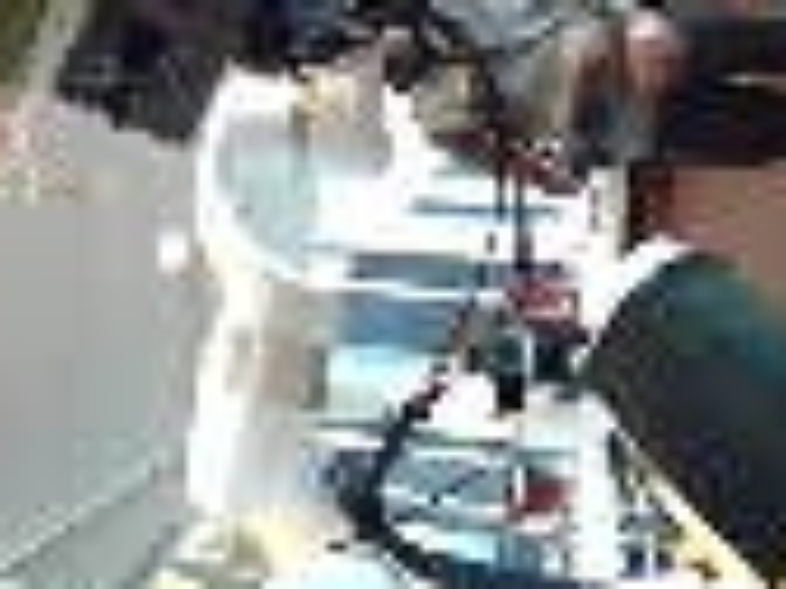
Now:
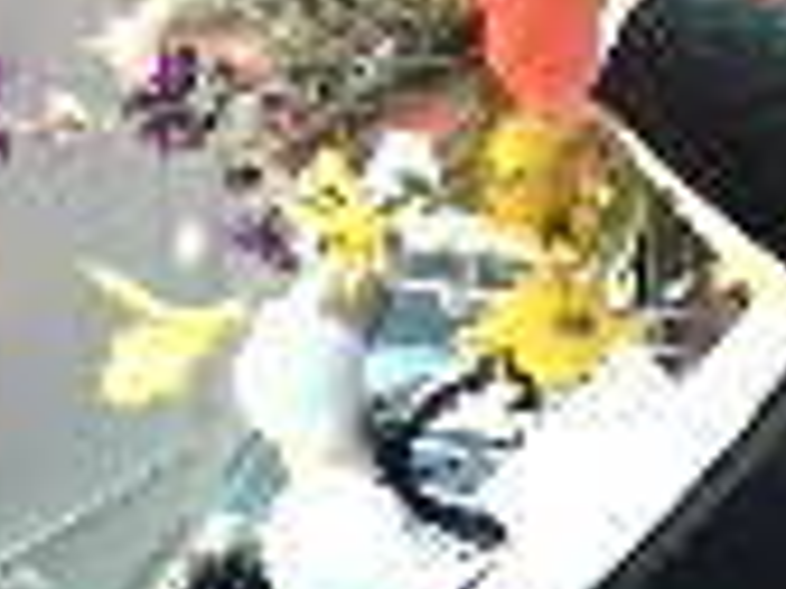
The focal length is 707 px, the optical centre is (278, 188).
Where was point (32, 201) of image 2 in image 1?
[15, 207]
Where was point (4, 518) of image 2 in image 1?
out of view
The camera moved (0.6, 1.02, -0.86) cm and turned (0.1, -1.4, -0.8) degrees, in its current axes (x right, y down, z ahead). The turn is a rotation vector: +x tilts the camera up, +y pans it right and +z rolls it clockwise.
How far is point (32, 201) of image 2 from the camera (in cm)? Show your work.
In image 1: (15, 207)
Lens distortion: too large to triangulate
Estimated depth ≈ 260.2 cm
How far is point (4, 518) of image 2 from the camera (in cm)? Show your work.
In image 1: out of view, so can't triangulate
Estimated depth ≈ 255.0 cm
